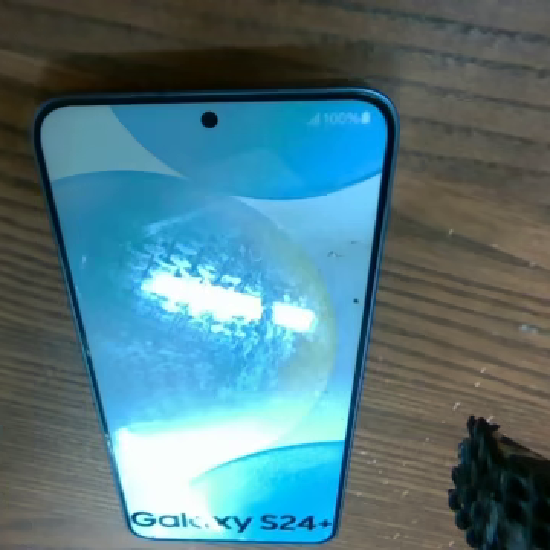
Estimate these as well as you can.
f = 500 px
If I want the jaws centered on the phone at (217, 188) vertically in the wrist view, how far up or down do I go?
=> Looks like 4 cm up.
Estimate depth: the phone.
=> I'd estimate 11 cm.
